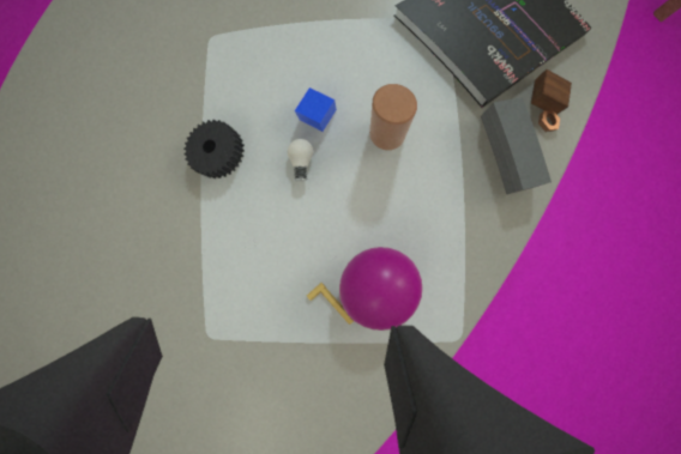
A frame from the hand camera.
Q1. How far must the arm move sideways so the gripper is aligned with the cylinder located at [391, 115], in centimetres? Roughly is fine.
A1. Right: 7 cm.

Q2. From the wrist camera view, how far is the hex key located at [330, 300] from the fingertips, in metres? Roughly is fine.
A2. 0.22 m.

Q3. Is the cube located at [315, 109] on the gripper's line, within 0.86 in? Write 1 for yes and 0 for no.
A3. 0

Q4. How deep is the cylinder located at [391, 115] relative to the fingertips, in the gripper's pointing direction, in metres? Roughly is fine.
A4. 0.18 m.

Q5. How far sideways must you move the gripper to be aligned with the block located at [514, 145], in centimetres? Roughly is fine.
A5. Right: 18 cm.

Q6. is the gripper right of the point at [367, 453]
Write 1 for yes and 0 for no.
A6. 0

